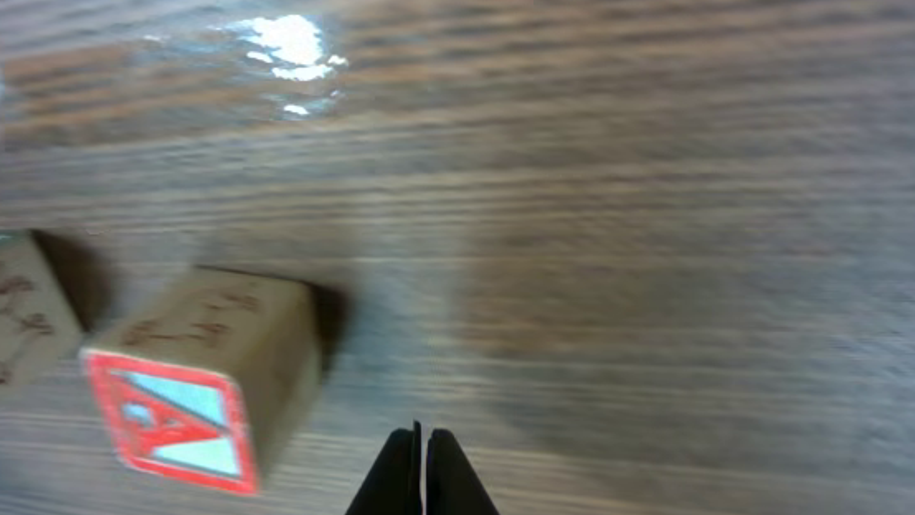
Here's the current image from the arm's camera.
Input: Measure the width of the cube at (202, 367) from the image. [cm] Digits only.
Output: 4.4
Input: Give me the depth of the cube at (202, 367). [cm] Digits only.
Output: 8.8
